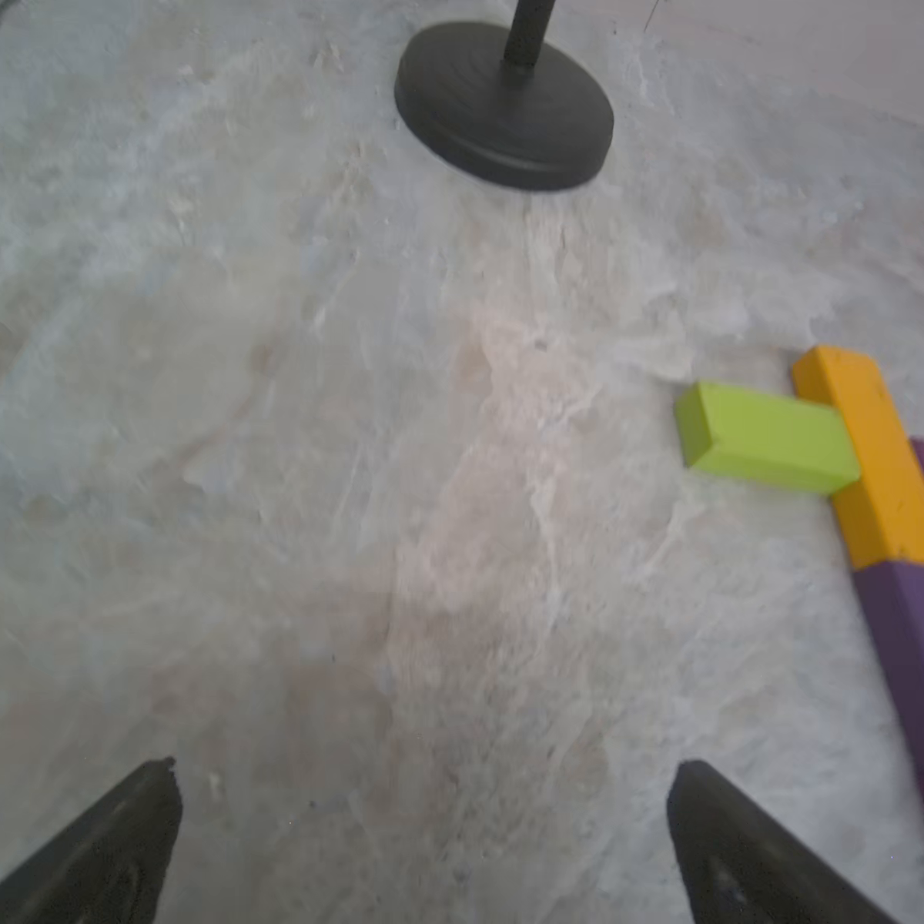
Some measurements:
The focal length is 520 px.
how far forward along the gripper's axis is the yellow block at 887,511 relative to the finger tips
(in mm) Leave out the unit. 96
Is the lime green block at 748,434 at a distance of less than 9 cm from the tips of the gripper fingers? no
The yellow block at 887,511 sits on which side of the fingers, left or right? right
